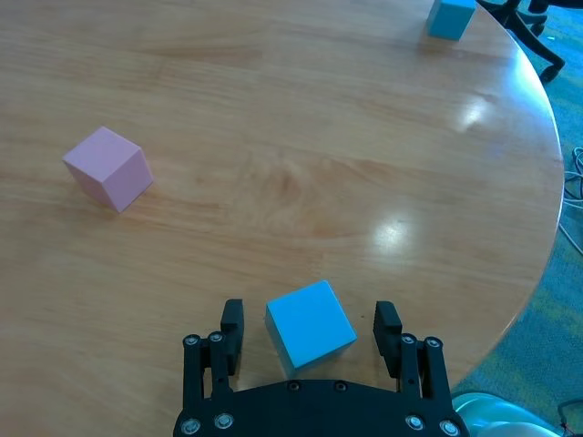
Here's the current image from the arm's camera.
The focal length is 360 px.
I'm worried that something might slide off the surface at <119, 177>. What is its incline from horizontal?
89°.
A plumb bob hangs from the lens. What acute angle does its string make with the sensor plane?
58°.
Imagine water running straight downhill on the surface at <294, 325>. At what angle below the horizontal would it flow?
1°.
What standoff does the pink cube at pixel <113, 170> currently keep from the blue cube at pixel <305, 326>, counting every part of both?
10.7 centimeters.
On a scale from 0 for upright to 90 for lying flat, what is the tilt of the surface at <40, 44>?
90°.
